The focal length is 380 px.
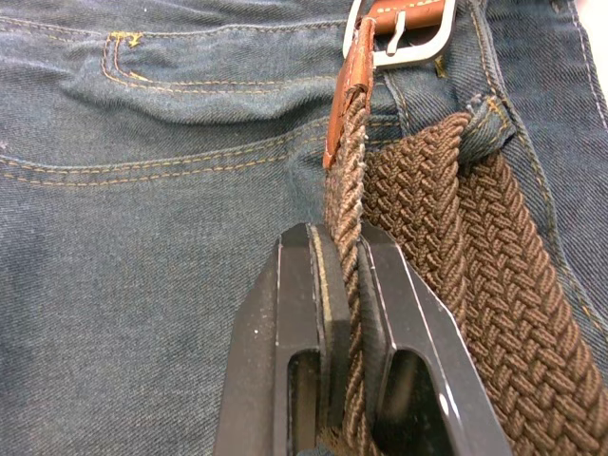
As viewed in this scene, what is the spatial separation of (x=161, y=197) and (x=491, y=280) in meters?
0.102

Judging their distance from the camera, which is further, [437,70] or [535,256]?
[437,70]

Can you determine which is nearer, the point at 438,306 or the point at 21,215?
the point at 438,306

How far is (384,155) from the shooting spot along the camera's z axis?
102 millimetres

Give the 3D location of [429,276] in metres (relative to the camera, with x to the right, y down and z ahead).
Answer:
(0.030, 0.012, 0.088)

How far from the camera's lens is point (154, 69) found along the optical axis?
15.7 cm

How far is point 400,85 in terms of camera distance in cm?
11.9

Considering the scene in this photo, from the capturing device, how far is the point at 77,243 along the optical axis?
0.392ft

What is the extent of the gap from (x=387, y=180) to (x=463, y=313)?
0.123ft

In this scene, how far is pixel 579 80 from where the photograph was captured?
115 mm

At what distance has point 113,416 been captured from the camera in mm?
95

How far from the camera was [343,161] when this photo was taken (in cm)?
7.8

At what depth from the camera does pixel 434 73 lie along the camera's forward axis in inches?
4.71

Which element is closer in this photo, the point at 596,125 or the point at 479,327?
the point at 479,327

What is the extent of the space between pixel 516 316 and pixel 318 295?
0.153 ft

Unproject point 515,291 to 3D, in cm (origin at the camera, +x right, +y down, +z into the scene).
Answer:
(4.7, 1.5, 8.2)

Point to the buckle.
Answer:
(404, 39)

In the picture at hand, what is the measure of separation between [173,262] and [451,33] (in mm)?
111
